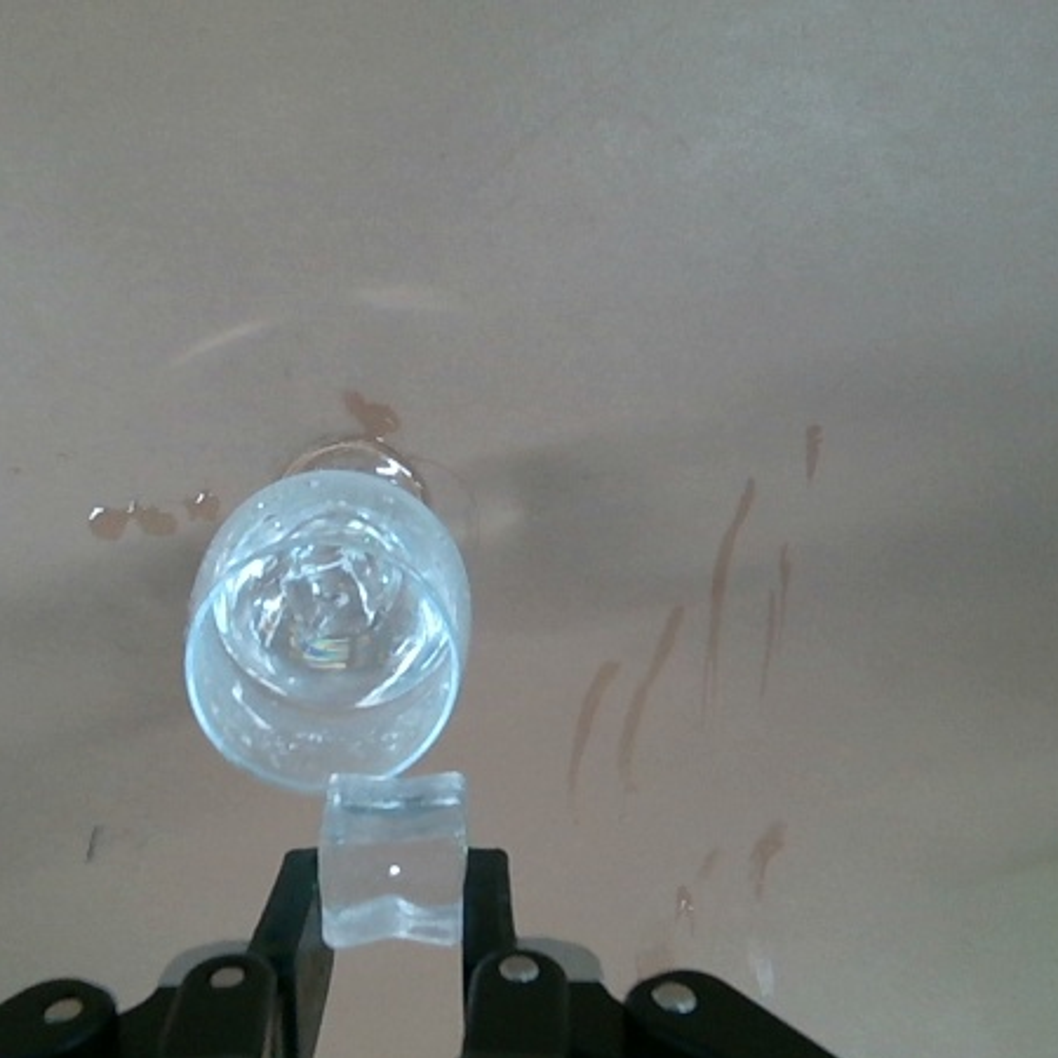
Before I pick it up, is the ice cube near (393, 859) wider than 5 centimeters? No
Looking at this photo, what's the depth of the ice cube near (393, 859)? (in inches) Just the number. 5.8
